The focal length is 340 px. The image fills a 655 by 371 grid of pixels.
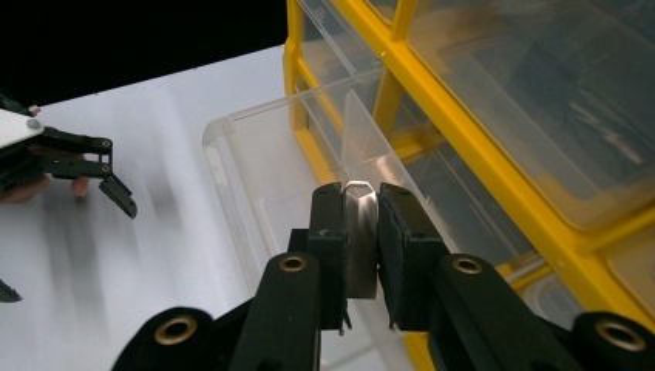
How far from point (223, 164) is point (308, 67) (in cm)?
18.1

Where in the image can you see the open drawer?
[255, 178]

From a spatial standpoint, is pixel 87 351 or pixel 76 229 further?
pixel 76 229

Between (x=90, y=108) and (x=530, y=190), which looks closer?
(x=530, y=190)

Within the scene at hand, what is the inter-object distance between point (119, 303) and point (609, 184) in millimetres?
352

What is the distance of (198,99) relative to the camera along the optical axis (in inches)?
16.90

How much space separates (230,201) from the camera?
14.2 centimetres

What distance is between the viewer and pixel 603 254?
107 millimetres

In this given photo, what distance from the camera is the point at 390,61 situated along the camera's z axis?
167mm

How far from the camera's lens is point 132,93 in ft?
1.402

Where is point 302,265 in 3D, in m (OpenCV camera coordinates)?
(-0.005, 0.016, 0.069)

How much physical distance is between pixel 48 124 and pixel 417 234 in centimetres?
48.1

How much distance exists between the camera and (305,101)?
0.172 metres

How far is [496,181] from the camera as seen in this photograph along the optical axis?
0.130 metres

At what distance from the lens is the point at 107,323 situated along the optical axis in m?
0.290

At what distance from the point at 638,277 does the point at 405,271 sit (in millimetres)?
82

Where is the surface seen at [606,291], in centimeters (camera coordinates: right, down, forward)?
(8.8, 3.4, 10.5)
